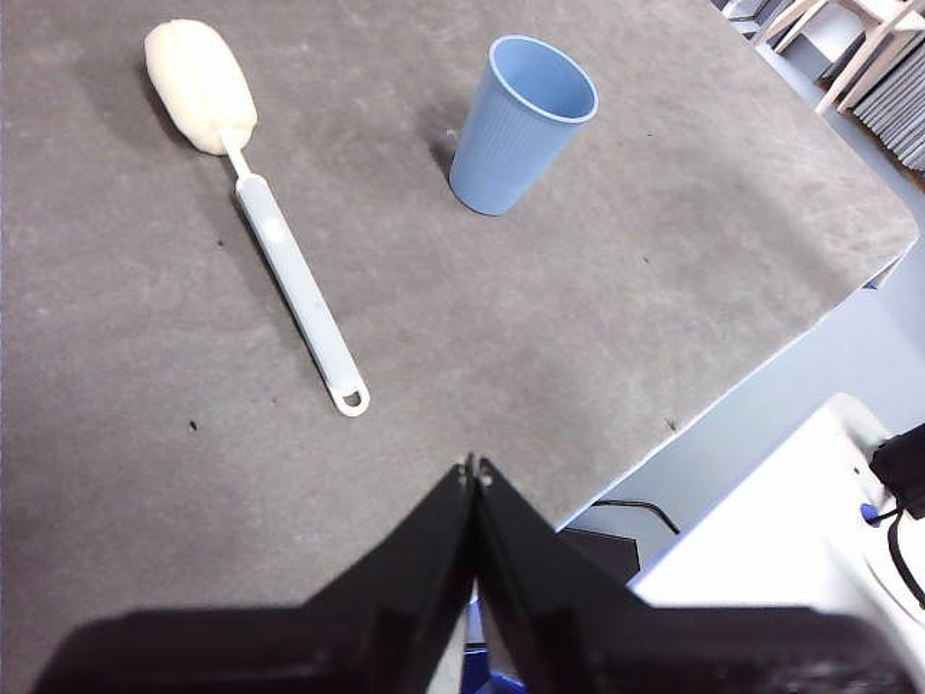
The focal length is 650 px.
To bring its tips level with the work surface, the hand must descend twenty-two centimetres.
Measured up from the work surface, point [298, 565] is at zero centimetres.
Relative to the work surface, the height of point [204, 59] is five centimetres.
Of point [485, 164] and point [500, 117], point [485, 164] is lower.
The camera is thirty-three centimetres above the work surface.
